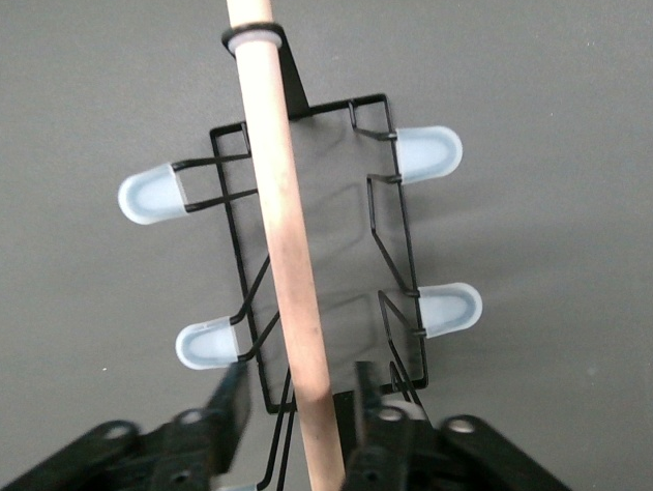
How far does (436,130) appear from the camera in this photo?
153 millimetres

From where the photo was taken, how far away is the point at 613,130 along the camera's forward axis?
29.5cm

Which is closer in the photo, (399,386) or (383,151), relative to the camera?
(383,151)

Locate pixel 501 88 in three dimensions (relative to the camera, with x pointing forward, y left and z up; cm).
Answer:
(29.2, -12.8, 11.5)

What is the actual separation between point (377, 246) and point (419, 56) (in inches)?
5.57

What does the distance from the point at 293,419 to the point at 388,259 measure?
0.153 meters

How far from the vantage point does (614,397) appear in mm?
323

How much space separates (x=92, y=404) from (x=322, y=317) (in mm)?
207

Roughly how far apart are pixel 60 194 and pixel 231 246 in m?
0.138

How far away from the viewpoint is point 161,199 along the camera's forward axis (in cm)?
15.2

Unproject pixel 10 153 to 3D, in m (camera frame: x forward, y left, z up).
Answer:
(0.305, 0.241, 0.070)

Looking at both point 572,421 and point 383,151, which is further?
point 572,421

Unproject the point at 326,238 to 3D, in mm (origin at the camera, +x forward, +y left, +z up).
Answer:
(310, 0, 5)

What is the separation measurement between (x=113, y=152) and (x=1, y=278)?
13.8cm

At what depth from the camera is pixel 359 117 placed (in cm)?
29.7

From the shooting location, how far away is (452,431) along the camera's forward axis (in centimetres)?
10.6

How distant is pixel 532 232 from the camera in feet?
1.004

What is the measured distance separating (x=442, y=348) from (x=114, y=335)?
265 mm

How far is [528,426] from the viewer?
327mm

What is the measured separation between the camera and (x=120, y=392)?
330 millimetres

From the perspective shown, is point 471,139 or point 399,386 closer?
point 471,139
